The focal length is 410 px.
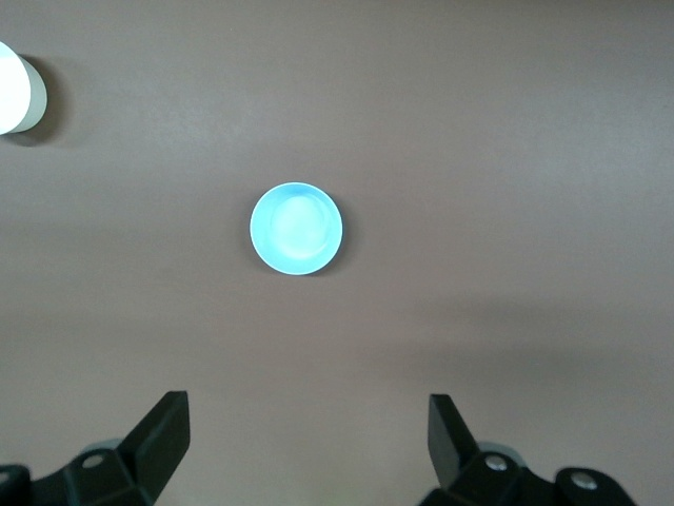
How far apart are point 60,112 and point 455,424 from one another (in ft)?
2.153

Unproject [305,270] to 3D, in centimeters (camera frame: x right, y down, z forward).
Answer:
(-4.6, 2.1, 55.4)

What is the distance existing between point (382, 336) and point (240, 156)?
1.063 ft

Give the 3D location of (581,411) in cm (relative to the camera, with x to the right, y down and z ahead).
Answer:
(35.9, 23.2, 59.8)

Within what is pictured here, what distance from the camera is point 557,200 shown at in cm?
55.5

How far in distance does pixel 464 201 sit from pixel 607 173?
194 mm

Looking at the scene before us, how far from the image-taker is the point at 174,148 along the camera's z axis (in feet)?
1.842

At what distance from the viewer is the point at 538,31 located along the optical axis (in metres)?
0.524

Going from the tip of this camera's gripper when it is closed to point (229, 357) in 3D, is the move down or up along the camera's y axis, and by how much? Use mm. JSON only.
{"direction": "down", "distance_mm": 94}

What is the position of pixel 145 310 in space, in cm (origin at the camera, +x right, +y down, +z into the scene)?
(-28.6, 8.2, 59.7)

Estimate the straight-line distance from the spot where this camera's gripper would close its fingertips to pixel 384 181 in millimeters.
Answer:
433

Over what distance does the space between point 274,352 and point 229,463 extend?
19.7 centimetres

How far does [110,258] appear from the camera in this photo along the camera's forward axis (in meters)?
0.588

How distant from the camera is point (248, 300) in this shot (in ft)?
1.937

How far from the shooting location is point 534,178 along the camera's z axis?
55.1cm

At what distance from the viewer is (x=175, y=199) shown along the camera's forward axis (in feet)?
1.878

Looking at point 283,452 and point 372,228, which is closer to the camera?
point 372,228

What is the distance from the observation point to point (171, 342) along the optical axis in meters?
0.603

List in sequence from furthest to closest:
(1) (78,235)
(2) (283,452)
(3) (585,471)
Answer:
1. (2) (283,452)
2. (1) (78,235)
3. (3) (585,471)

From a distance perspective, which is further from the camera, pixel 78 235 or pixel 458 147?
pixel 78 235

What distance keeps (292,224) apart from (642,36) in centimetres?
51.8

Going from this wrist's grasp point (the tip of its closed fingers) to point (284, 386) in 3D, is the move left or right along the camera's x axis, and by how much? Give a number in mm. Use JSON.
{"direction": "left", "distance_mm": 71}

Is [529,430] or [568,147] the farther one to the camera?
[529,430]

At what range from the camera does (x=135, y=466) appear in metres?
0.112

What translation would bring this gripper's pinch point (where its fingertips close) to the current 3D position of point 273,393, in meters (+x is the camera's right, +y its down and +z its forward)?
(-0.089, 0.149, 0.447)

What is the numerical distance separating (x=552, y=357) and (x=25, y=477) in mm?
626

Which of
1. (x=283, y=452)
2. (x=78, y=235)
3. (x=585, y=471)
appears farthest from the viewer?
(x=283, y=452)
